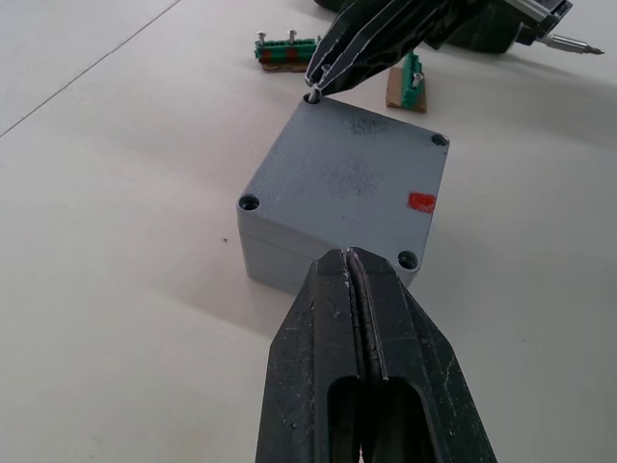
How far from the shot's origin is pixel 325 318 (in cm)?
6.7

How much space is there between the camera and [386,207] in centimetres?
14.4

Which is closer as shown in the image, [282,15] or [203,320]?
[203,320]

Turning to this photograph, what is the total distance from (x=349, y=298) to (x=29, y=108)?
26.8cm

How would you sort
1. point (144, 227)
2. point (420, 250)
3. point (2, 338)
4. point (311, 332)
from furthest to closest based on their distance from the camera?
point (144, 227)
point (2, 338)
point (420, 250)
point (311, 332)

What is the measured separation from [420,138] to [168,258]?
0.132 metres

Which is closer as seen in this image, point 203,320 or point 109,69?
point 203,320

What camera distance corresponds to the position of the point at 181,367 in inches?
6.27

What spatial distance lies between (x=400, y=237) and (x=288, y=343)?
0.267 ft

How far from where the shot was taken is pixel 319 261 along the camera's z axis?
8.3 centimetres

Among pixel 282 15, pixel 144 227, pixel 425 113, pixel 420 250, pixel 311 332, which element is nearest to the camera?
pixel 311 332

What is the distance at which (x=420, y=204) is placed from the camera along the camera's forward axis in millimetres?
147

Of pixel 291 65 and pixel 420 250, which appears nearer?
pixel 420 250

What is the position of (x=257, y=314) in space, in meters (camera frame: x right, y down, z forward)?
(-0.024, 0.039, 0.176)

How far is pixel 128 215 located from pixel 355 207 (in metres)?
0.126

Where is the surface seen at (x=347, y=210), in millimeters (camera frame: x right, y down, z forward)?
(14, -7, 142)

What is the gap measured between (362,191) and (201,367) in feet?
0.325

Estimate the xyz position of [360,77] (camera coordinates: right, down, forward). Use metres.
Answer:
(0.023, -0.070, 0.174)

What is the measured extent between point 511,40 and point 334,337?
1.071 feet

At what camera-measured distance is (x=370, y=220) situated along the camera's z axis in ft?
0.460

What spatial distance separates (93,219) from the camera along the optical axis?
197mm

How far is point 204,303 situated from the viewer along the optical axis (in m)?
0.176

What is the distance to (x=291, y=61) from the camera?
278mm
